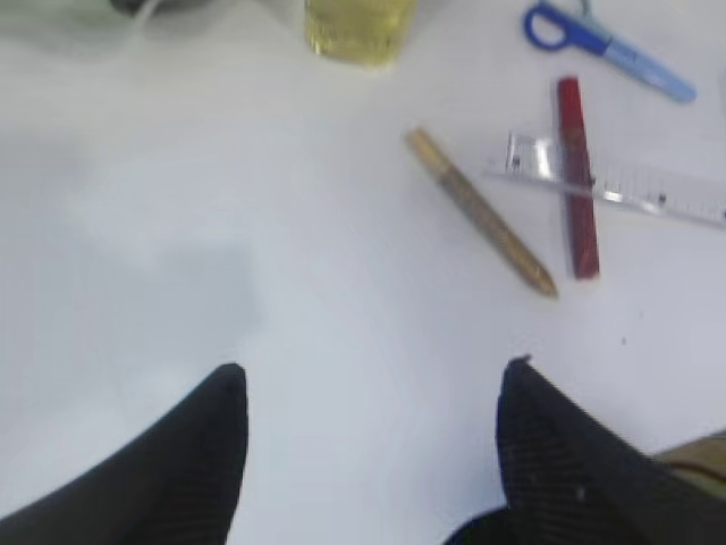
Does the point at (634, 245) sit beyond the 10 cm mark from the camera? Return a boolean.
true
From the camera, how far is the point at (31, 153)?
roughly 30.6 cm
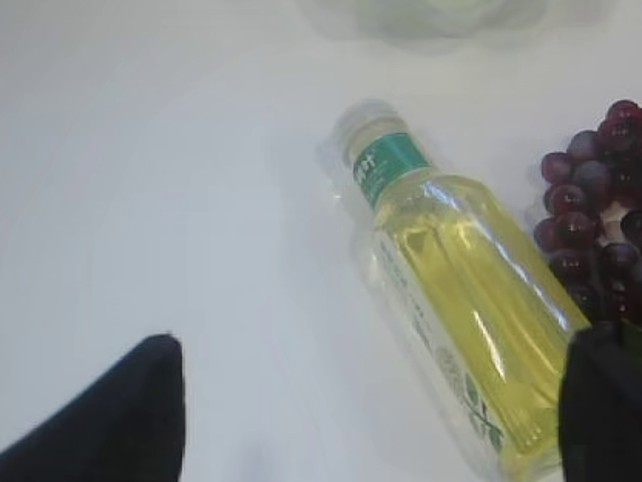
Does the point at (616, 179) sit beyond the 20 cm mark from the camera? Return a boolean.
true
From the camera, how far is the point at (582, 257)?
roughly 37.1 cm
